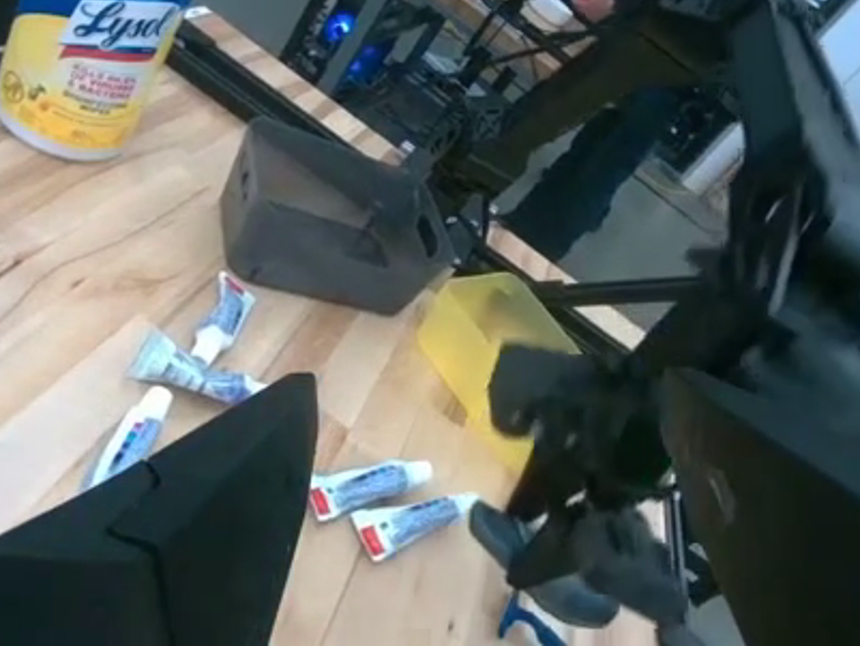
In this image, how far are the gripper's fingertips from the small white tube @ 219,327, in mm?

about 444 millimetres

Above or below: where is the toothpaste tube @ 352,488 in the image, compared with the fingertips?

below

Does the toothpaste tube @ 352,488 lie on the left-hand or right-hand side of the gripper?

left

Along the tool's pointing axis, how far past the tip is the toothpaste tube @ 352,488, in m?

about 0.303 metres

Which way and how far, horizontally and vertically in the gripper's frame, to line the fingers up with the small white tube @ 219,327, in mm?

left by 173 millimetres, down by 164 millimetres

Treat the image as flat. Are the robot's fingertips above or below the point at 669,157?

below

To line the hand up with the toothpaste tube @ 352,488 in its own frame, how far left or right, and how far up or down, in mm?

left by 69 millimetres, down by 253 millimetres

